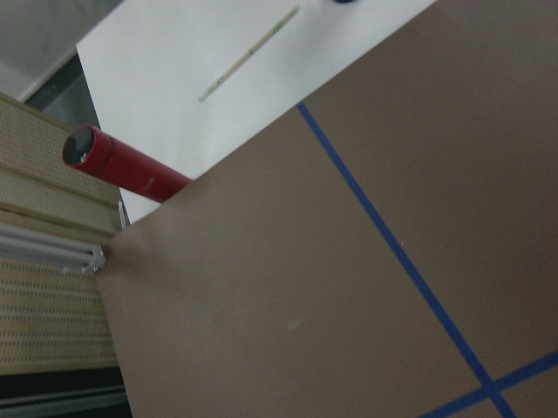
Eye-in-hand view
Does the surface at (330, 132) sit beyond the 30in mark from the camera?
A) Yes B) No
B
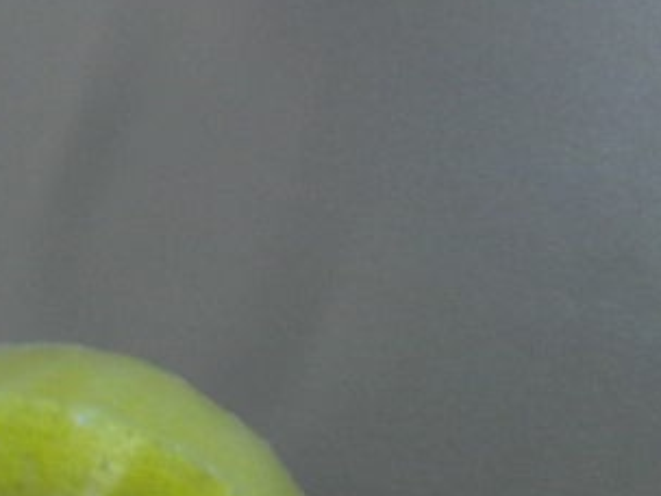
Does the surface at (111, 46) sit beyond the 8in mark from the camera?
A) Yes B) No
A
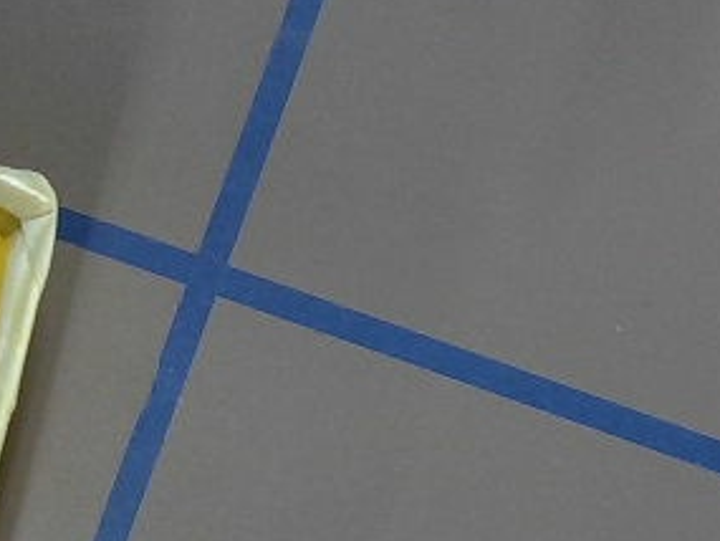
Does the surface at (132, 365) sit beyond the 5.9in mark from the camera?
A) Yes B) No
A
